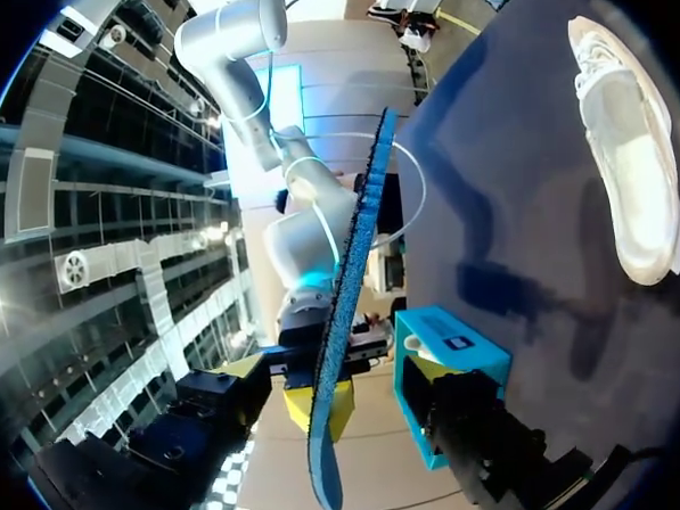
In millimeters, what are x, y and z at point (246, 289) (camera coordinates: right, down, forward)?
(-2813, 1031, 6828)

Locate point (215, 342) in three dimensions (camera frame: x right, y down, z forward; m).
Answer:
(-3.394, 2.352, 5.648)

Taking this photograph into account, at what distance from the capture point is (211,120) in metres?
5.597

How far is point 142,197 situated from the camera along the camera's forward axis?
3809mm

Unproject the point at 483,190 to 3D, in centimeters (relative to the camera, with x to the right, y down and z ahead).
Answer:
(29.8, -13.7, 42.6)

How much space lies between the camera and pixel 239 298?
22.152 feet

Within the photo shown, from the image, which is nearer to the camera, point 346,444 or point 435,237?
point 435,237

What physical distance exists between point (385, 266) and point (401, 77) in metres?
1.879

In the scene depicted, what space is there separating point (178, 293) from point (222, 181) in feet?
10.272

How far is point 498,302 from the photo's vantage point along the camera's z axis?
0.400 m

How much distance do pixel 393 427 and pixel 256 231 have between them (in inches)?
89.46

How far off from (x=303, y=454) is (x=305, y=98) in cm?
305.9

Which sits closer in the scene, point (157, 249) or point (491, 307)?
point (491, 307)

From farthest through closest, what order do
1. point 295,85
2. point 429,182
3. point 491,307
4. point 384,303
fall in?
1. point 384,303
2. point 295,85
3. point 429,182
4. point 491,307

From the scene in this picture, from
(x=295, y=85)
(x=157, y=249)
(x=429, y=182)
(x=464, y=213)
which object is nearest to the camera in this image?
(x=464, y=213)

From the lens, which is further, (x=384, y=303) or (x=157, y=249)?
(x=157, y=249)

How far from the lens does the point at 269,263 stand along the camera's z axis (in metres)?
2.403

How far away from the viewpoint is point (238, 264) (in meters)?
6.731

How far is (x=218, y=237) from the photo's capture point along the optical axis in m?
6.359

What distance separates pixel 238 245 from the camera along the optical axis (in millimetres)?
6723

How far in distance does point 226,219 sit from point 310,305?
7.171 metres

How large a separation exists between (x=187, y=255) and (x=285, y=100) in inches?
199.25

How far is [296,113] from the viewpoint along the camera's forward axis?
1.591m
